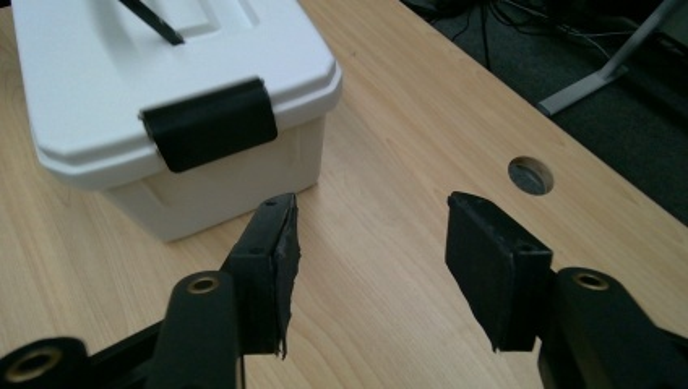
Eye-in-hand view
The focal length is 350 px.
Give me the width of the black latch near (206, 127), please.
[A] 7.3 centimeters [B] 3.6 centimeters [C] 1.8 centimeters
B
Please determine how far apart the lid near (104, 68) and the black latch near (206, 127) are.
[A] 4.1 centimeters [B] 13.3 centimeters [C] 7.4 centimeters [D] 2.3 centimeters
C
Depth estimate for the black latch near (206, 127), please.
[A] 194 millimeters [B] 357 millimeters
A
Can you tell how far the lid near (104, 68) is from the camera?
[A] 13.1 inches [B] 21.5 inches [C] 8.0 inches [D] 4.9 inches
C
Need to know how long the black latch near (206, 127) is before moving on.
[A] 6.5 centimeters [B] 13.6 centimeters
A
